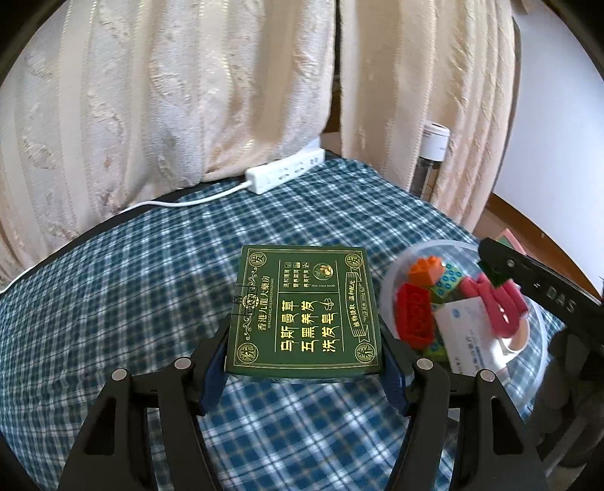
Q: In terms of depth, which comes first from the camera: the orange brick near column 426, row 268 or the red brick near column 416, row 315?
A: red brick
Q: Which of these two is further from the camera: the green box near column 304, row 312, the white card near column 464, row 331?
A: white card
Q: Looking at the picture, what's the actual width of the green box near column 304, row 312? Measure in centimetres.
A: 6.3
